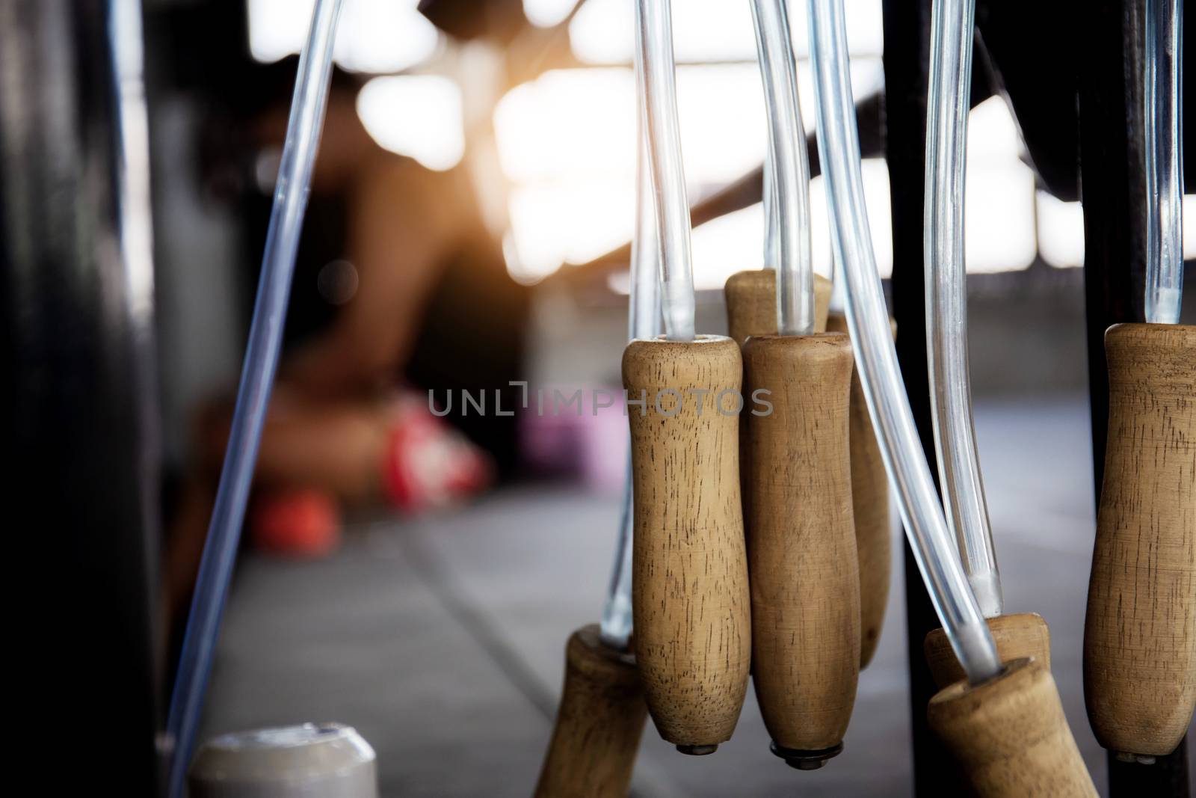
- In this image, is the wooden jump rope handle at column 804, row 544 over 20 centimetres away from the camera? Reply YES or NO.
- YES
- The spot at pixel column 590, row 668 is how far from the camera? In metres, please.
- 0.519 metres
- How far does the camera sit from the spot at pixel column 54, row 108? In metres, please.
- 0.477 metres
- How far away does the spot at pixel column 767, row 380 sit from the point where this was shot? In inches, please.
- 19.4 inches
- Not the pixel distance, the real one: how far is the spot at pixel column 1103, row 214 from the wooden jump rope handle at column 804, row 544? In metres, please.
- 0.143 metres
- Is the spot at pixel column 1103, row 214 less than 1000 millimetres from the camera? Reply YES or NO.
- YES
